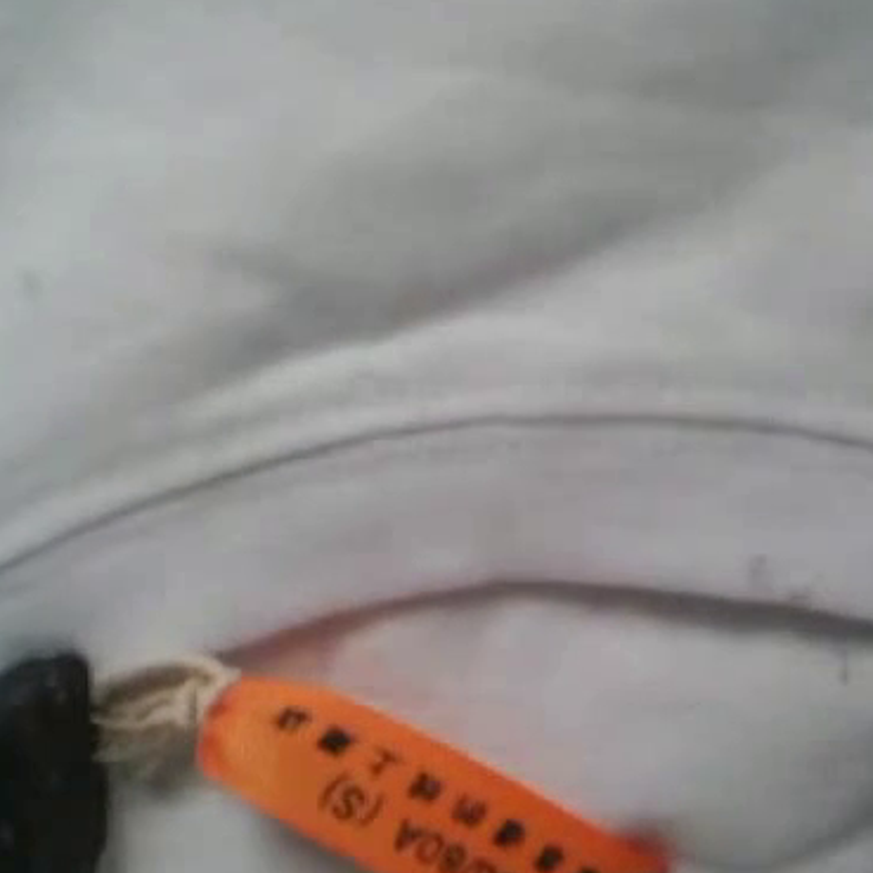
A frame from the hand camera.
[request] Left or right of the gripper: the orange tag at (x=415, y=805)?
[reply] left
